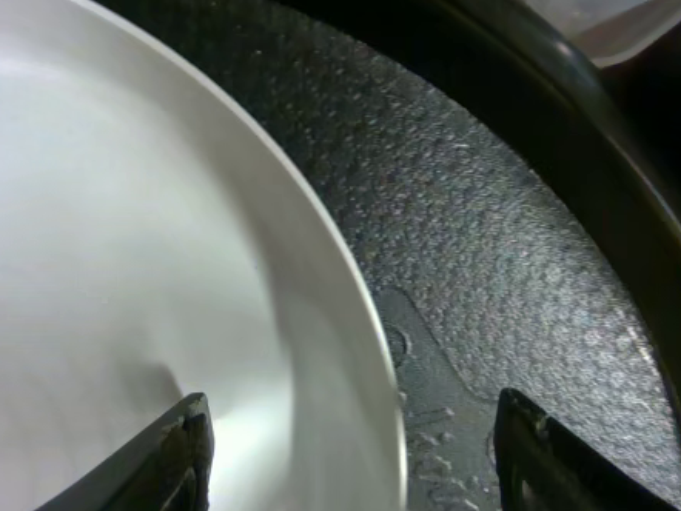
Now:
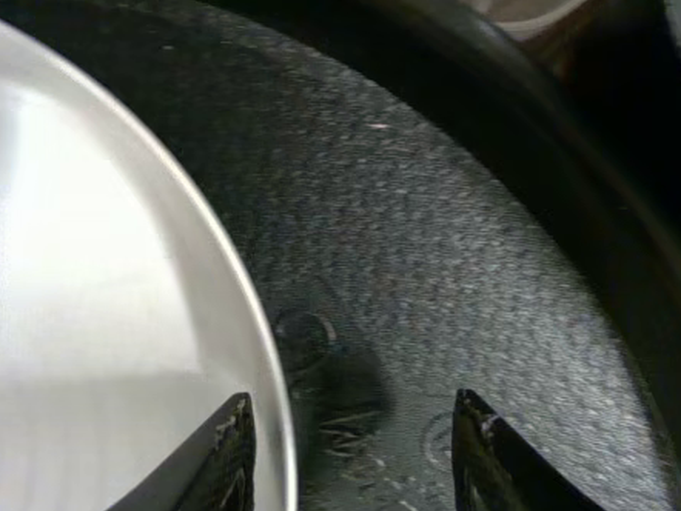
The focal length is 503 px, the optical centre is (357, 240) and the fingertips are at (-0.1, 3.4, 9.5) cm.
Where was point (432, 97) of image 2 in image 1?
[511, 121]
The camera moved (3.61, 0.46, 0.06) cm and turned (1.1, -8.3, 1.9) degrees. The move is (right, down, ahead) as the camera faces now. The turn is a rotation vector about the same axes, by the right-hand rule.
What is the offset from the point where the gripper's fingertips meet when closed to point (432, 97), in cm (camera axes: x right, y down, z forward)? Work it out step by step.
In image 1: (511, 121)
Lens distortion: small
Without the rotation = (511, 121) rotated by (-1.1, 8.3, -1.9) degrees = (590, 118)
Shift in x = 590 - 432 = 158 px
Pixels from centre = 590 - 357 = 233 px
Depth = (focal length * move right - pixels from centre * move ahead) / shift = (503 * 3.61 - 233 * 0.06) / 158 = (1815.83 - 13.98) / 158 = 1801.85 / 158 = 11.4 cm
Right of the camera = (x - centre x) * depth / focal length = (432 - 357) * 11.4 / 503 = 1.7 cm
Down from the camera = (y - centre y) * depth / focal length = (97 - 240) * 11.4 / 503 = -3.2 cm
Offset = (right, down, depth) - fingertips = (1.7, -3.2, 11.4) - (-0.1, 3.4, 9.5) = (1.8, -6.6, 1.9) cm
If I closed now, would that point be between the fingertips? no
